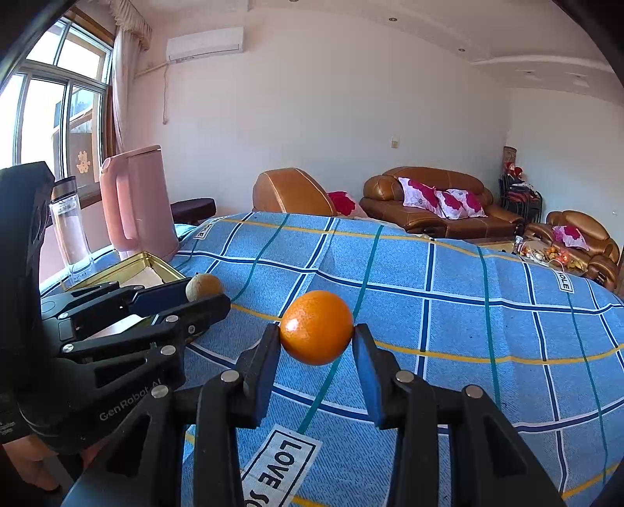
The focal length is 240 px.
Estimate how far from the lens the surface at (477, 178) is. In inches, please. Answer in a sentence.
The distance from the camera to the surface at (477, 178) is 113.2 in.
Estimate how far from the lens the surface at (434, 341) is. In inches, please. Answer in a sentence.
The distance from the camera to the surface at (434, 341) is 8.3 in.
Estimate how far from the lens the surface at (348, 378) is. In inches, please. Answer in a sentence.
The distance from the camera to the surface at (348, 378) is 7.3 in.
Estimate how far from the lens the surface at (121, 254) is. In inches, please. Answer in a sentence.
The distance from the camera to the surface at (121, 254) is 14.1 in.
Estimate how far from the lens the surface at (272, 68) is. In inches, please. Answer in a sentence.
The distance from the camera to the surface at (272, 68) is 69.5 in.
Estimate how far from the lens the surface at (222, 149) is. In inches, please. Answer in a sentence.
The distance from the camera to the surface at (222, 149) is 80.9 in.
